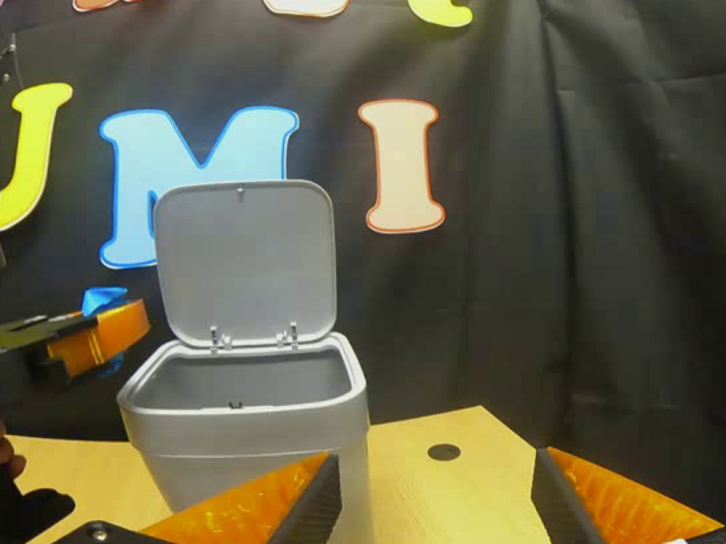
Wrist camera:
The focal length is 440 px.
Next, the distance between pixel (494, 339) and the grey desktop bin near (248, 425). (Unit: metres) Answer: Roughly 0.681 metres
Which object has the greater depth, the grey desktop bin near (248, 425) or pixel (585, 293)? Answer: Pixel (585, 293)
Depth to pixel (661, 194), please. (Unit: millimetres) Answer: Roughly 667 millimetres
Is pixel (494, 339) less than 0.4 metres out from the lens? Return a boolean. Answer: False
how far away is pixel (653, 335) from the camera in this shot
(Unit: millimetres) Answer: Roughly 696 millimetres
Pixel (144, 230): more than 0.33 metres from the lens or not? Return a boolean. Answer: True
